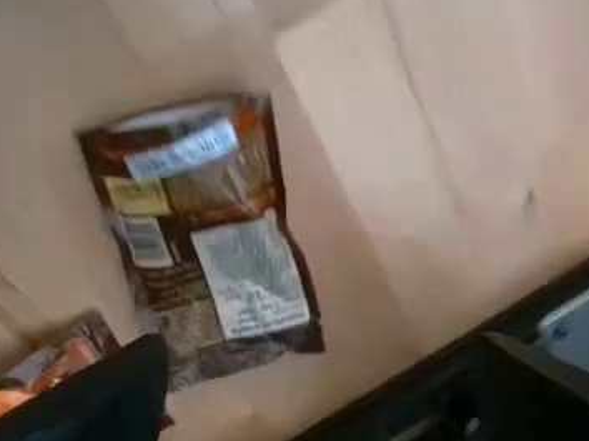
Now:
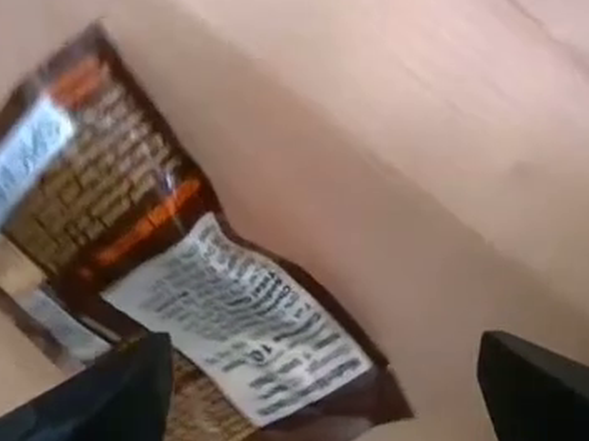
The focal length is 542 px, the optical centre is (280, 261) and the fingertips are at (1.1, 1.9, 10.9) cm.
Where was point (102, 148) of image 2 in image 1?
[243, 158]
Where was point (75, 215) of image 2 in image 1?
[213, 187]
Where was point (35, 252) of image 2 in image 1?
[173, 198]
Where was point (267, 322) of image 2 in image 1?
[267, 277]
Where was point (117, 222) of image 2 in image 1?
[231, 199]
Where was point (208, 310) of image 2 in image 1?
[242, 261]
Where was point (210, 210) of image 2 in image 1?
[275, 209]
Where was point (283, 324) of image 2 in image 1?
[275, 281]
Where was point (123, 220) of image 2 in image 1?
[235, 199]
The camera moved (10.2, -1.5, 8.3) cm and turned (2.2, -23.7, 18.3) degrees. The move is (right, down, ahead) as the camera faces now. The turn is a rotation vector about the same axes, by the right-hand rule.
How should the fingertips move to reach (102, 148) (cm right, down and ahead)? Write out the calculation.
Match in image 1: (243, 158)
Lens distortion: small
With the camera's turn undone = (243, 158) rotated by (-2.2, 23.7, -18.3) degrees = (441, 156)
Parallax in x = 441 − 102 = 339 px
Pixels from centre = 441 − 280 = 161 px
Depth = (focal length × move right − pixels from centre × move ahead) ÷ parallax = (542 × 10.2 − 161 × 8.3) ÷ 339 = (5528.4 − 1336.3) ÷ 339 = 4192.1 ÷ 339 = 12.4 cm
Right of the camera = (x − centre x) × depth ÷ focal length = (102 − 280) × 12.4 ÷ 542 = -4.1 cm
Down from the camera = (y − centre y) × depth ÷ focal length = (148 − 261) × 12.4 ÷ 542 = -2.6 cm
From the fingertips = (right, down, depth) − fingertips = (-4.1, -2.6, 12.4) − (1.1, 1.9, 10.9) = (-5.2, -4.5, 1.5) cm
Between the fingers? no
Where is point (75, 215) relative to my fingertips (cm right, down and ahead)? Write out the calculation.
Match in image 1: (213, 187)
Lens distortion: small
With the camera's turn undone = (213, 187) rotated by (-2.2, 23.7, -18.3) degrees = (420, 195)
Parallax in x = 420 − 75 = 345 px
Pixels from centre = 420 − 280 = 140 px
Depth = (focal length × move right − pixels from centre × move ahead) ÷ parallax = (542 × 10.2 − 140 × 8.3) ÷ 345 = (5528.4 − 1162) ÷ 345 = 4366.4 ÷ 345 = 12.7 cm
Right of the camera = (x − centre x) × depth ÷ focal length = (75 − 280) × 12.7 ÷ 542 = -4.8 cm
Down from the camera = (y − centre y) × depth ÷ focal length = (215 − 261) × 12.7 ÷ 542 = -1.1 cm
From the fingertips = (right, down, depth) − fingertips = (-4.8, -1.1, 12.7) − (1.1, 1.9, 10.9) = (-5.9, -3.0, 1.8) cm
Between the fingers? no
